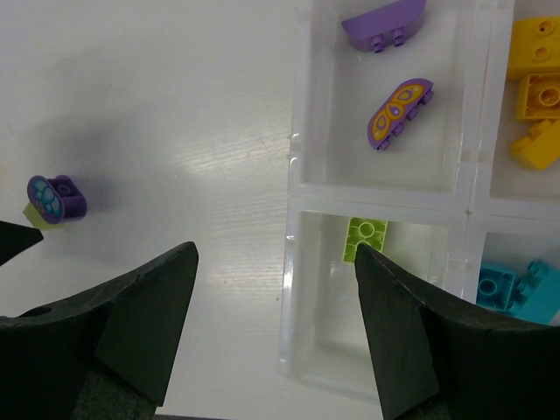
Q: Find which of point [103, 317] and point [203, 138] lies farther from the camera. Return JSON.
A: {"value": "point [203, 138]"}
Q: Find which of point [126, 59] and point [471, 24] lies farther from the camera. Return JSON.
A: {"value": "point [126, 59]"}
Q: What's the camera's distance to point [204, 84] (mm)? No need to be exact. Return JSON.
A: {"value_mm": 341}
